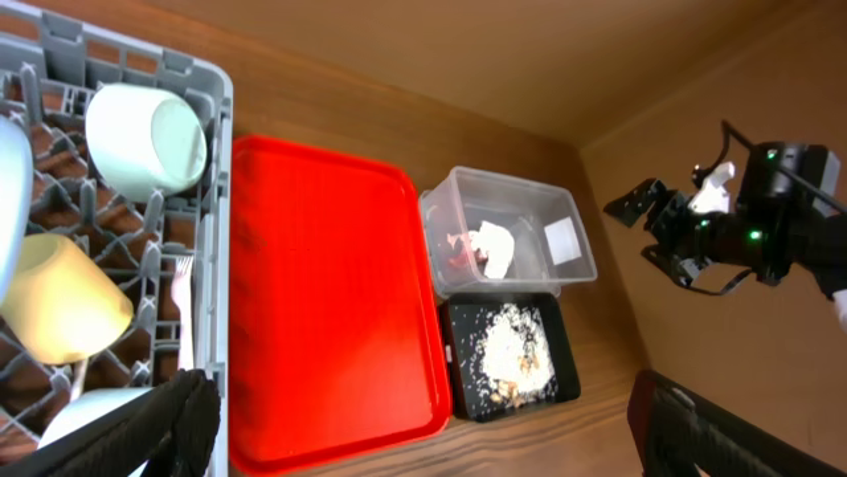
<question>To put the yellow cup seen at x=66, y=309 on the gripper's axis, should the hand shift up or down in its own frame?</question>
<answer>down</answer>
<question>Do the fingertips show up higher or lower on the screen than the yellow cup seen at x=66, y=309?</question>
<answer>lower</answer>
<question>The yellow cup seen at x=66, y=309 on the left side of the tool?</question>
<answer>yes</answer>
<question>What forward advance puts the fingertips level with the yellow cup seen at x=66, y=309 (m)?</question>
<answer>~0.196 m</answer>
